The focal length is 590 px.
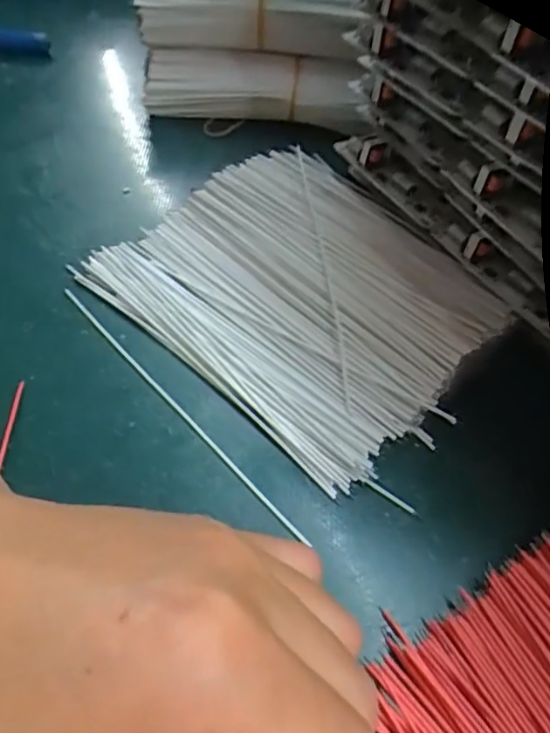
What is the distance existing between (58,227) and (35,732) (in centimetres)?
21.6

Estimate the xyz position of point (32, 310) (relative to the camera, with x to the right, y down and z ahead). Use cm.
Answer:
(-9.6, -2.2, 23.3)

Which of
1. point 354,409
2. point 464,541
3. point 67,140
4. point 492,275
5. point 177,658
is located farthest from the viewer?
point 67,140

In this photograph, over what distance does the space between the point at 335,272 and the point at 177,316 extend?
0.066 metres

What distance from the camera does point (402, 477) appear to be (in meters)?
0.200

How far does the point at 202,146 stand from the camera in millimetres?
301

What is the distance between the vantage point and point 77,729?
0.095 m

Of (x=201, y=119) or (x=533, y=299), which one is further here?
(x=201, y=119)

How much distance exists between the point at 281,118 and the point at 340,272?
0.380 ft

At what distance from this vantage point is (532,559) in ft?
0.570

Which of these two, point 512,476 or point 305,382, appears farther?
point 305,382

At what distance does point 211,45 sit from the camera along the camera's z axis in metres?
0.296

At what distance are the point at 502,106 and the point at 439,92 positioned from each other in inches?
1.19

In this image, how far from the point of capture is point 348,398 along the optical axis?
21.6 centimetres

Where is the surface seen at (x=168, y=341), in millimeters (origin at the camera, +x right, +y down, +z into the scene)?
(-41, -10, 228)

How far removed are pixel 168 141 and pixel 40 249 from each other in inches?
3.86

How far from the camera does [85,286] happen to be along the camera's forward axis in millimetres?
241

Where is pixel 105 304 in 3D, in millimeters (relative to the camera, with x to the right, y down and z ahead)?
(-68, -25, 236)

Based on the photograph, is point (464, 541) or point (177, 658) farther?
point (464, 541)

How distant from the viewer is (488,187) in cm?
22.3

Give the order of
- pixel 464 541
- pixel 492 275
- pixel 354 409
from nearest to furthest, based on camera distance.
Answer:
1. pixel 464 541
2. pixel 354 409
3. pixel 492 275

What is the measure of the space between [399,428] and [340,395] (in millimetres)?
24

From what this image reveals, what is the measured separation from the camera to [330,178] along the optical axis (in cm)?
28.2
